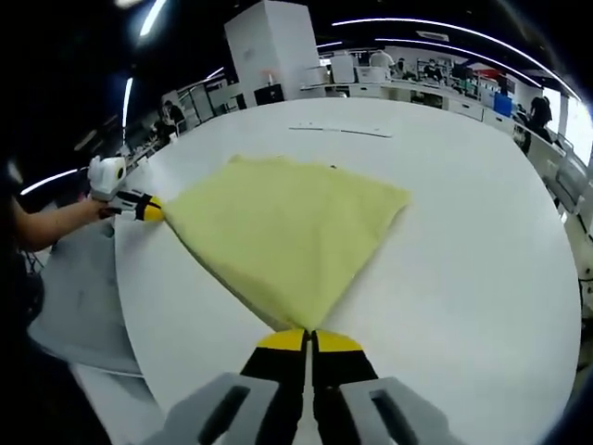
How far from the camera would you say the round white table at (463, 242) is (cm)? It's 15.9 cm away.
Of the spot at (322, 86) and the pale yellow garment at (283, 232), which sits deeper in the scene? The spot at (322, 86) is deeper.
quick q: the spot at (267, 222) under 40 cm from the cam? Yes
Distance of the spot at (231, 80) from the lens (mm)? It's roughly 2408 mm from the lens.
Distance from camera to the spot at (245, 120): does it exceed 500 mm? Yes
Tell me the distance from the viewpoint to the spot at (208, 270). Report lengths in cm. Estimated at 20.0 cm.
